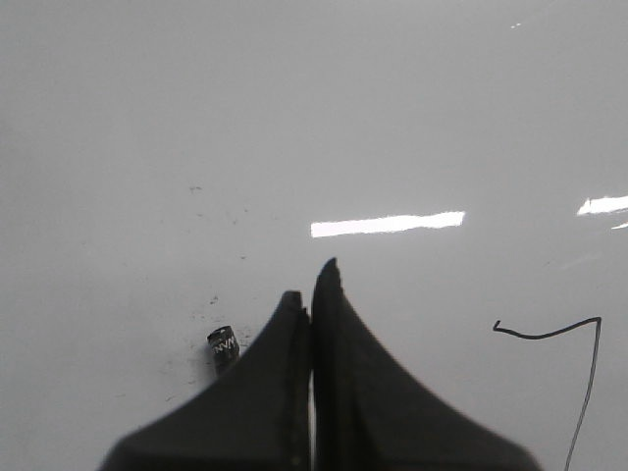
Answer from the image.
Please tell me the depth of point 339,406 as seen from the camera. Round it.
About 0.08 metres from the camera.
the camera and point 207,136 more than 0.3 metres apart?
yes
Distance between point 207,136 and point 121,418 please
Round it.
roughly 0.24 metres
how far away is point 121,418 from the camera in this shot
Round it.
It's 0.39 metres away.
